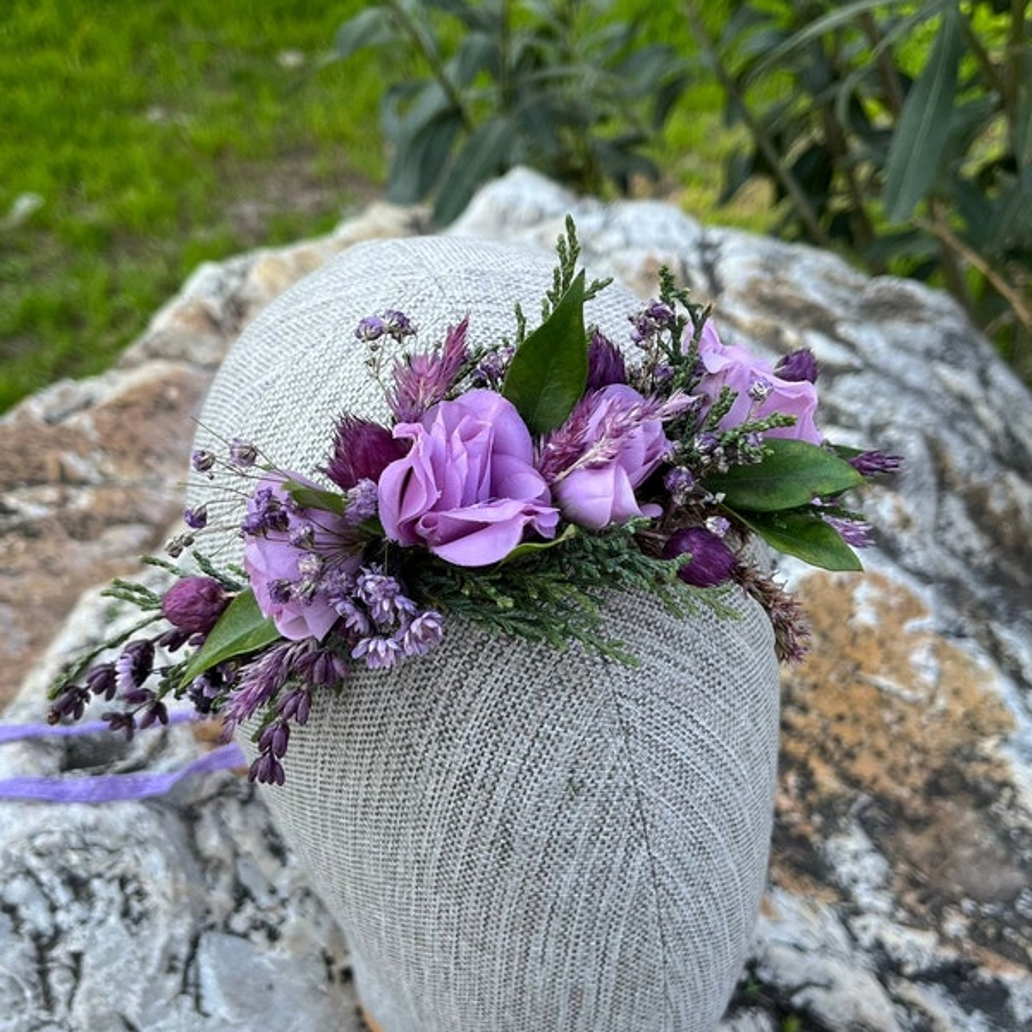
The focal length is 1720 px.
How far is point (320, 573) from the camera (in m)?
0.458
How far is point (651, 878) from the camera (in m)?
0.508
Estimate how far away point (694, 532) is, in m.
0.486
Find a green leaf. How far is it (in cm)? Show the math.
Position in the image: (551, 363)
Endpoints: (530, 430), (582, 270)
Size in the image = sqrt((582 - 530)^2 + (430 - 270)^2) = 168 px
Real size ≈ 4.7 cm
Distance from the camera = focal length * real size / size in the image = 1720 * 4.7 / 168 = 48.1 cm
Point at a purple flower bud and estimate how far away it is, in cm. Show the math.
Position in the image: (362, 451)
Endpoints: (325, 473), (391, 434)
Size in the image = sqrt((391 - 325)^2 + (473 - 434)^2) = 77 px
Real size ≈ 2.1 cm
Distance from the camera = focal length * real size / size in the image = 1720 * 2.1 / 77 = 46.9 cm
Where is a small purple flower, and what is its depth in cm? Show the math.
Position in the image: (293, 565)
Endpoints: (279, 472), (312, 637)
Size in the image = sqrt((312 - 279)^2 + (637 - 472)^2) = 168 px
Real size ≈ 4.6 cm
Distance from the camera = focal length * real size / size in the image = 1720 * 4.6 / 168 = 47.1 cm
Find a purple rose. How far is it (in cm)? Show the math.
Position in the image: (466, 482)
Endpoints: (432, 551), (508, 401)
Size in the image = sqrt((508 - 432)^2 + (551 - 401)^2) = 168 px
Real size ≈ 4.5 cm
Distance from the camera = focal length * real size / size in the image = 1720 * 4.5 / 168 = 46.1 cm
